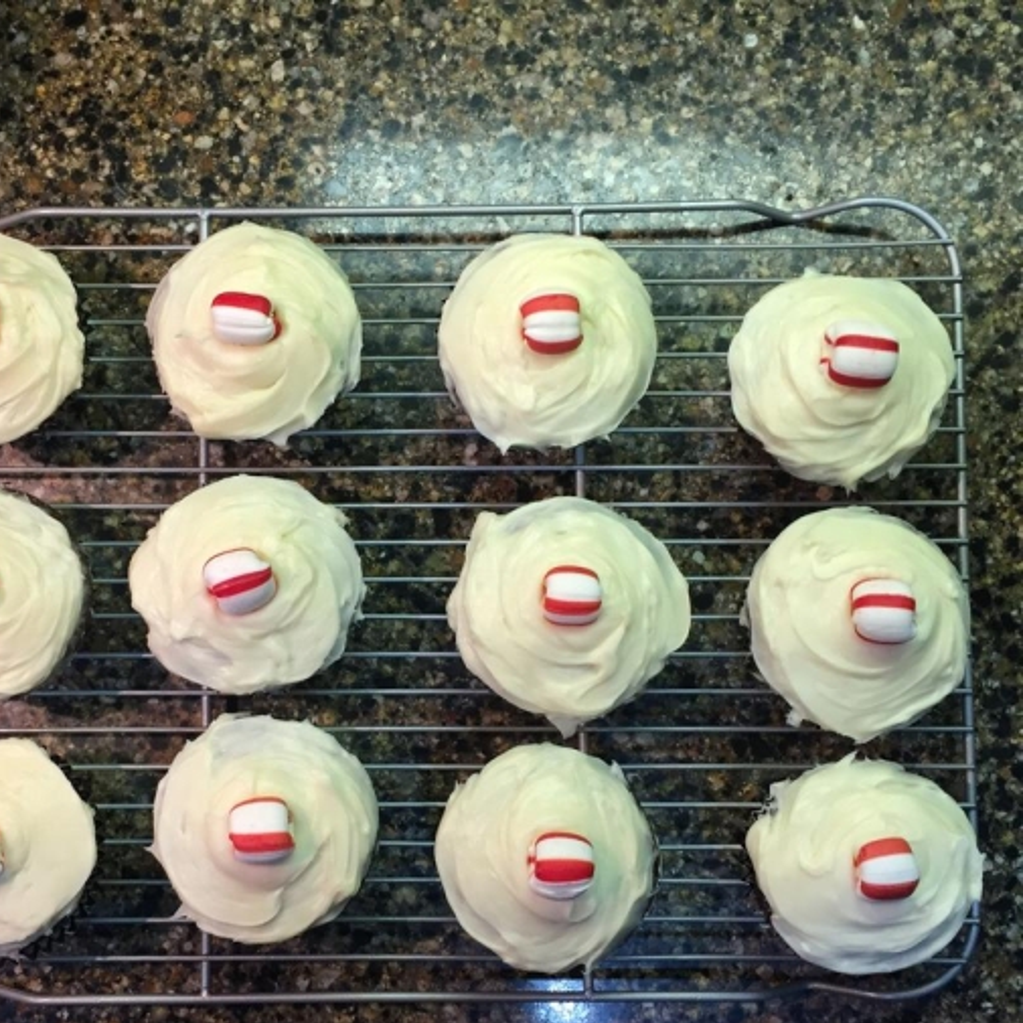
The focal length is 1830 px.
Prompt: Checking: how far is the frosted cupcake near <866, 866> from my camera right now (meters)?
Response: Around 0.556 meters.

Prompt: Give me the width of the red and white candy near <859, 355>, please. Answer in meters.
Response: I'd estimate 0.023 meters.

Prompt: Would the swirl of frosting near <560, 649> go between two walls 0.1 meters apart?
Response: Yes.

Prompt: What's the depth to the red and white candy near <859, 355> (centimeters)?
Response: It's 56.1 centimeters away.

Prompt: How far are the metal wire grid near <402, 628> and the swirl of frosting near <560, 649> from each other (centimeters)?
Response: Roughly 6.7 centimeters.

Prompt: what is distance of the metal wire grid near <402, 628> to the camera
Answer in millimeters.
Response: 619 millimeters or so.

